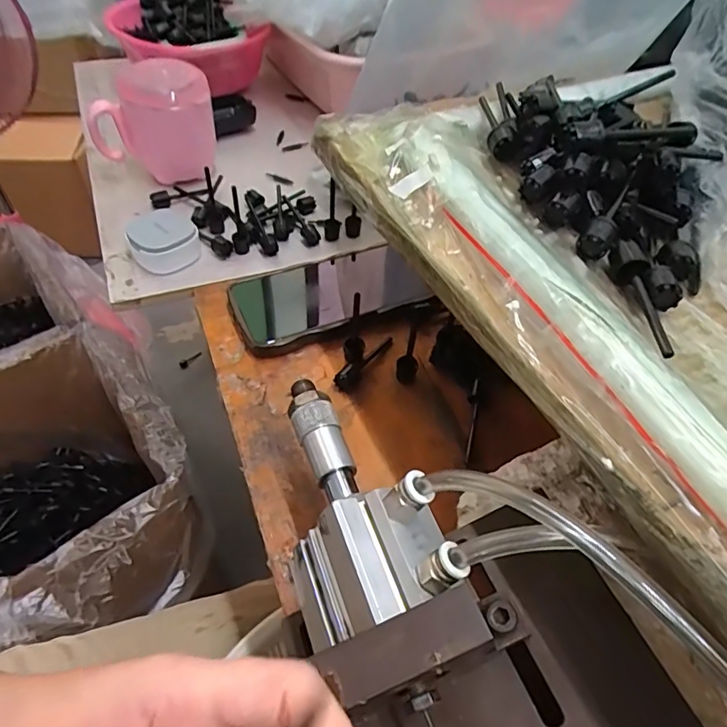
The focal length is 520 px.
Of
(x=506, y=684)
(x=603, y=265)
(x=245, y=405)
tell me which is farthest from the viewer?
(x=245, y=405)

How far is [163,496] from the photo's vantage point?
0.59 meters

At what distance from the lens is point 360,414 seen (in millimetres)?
363

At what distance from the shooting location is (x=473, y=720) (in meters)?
0.22

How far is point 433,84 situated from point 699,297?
0.44m

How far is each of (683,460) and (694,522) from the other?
1.9 cm

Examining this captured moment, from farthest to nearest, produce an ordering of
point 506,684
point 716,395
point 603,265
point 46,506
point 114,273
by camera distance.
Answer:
point 46,506, point 114,273, point 603,265, point 506,684, point 716,395

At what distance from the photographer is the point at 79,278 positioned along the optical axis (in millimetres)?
1004

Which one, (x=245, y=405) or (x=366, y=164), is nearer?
(x=366, y=164)

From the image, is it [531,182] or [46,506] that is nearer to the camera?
[531,182]

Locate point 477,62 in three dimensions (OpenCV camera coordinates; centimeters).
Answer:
(13.0, -34.5, 59.6)

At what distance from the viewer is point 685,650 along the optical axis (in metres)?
0.23

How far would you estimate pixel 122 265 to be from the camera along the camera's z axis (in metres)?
0.45

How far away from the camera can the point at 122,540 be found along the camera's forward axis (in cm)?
56.0

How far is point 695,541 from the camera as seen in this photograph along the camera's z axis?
0.530 ft

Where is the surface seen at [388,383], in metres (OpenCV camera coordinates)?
(0.018, 0.014, 0.380)

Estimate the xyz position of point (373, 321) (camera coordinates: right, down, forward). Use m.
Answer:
(0.008, -0.033, 0.406)

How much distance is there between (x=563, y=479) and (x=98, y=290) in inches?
38.25

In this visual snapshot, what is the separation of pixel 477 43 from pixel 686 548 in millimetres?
587

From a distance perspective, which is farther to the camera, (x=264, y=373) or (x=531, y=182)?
(x=264, y=373)

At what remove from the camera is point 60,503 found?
78.6cm

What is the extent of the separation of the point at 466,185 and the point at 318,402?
0.440 ft

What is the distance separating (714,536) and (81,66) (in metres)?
0.81
